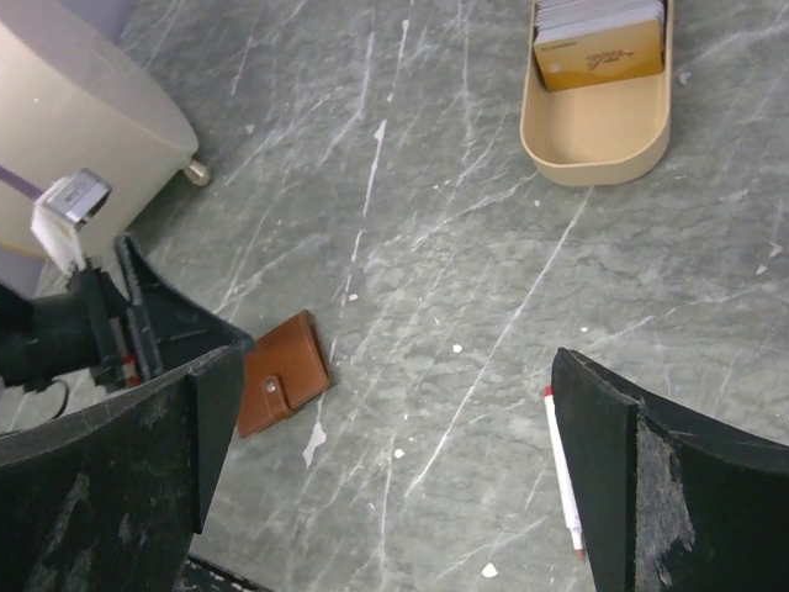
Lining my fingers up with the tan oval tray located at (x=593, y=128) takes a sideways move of 143 millimeters right.
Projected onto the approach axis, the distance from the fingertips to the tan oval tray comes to 285 millimeters.
